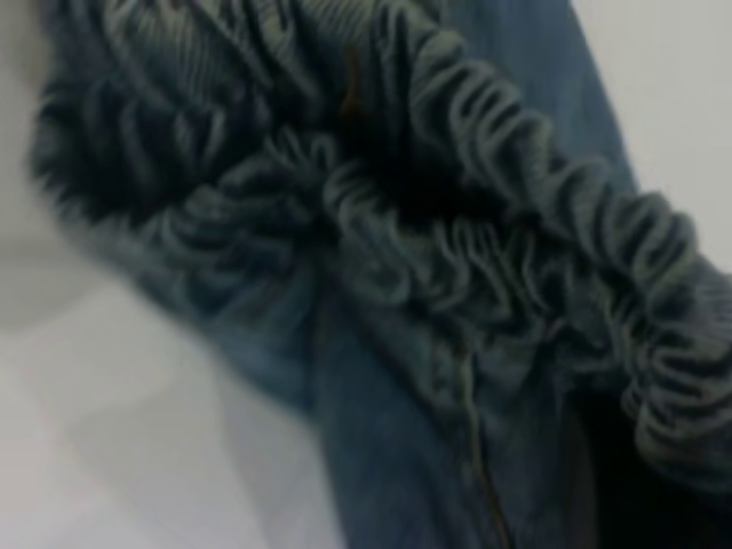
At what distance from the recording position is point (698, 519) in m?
0.095

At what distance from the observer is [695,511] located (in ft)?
0.318

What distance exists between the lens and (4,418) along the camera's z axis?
133mm

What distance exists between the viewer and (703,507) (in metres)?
0.097
